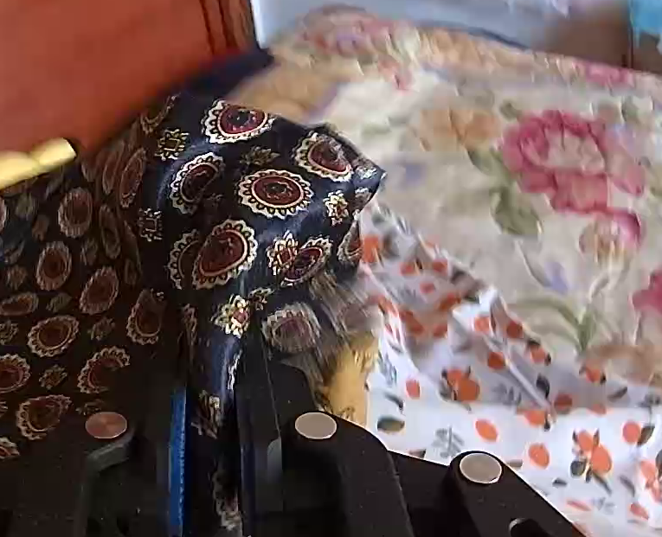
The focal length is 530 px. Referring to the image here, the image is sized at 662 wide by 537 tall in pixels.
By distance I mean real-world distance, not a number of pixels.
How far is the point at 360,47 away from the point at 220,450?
1030 mm

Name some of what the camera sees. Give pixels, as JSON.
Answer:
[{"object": "bed", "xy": [602, 420]}]

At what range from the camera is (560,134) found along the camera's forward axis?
828 millimetres

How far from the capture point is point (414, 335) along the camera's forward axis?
1.844 ft

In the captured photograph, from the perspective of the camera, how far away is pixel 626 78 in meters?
0.94

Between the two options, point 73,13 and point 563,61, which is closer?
point 73,13

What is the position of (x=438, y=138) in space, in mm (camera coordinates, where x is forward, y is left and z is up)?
(834, -173, 197)

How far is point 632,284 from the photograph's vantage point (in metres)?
0.61

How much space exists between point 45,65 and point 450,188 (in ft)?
2.04

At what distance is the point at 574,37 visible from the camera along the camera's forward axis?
1508 mm

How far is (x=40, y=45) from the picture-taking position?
0.67 metres

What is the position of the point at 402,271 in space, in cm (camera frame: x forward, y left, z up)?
(63.8, -8.4, -0.5)

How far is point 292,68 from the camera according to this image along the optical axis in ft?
3.11

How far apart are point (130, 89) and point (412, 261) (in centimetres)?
58.5

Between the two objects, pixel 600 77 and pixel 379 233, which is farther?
pixel 600 77

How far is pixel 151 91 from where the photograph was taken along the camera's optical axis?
0.93 m

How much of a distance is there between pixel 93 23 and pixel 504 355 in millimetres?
760

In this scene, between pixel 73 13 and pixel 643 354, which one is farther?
pixel 73 13
